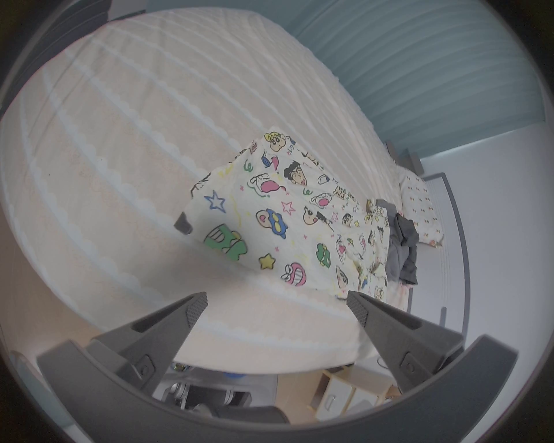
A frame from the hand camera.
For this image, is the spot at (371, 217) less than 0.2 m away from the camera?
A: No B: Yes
A

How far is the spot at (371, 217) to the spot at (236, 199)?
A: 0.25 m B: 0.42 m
B

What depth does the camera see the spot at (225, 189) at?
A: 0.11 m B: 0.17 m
B

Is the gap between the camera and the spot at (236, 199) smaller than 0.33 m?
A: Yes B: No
A

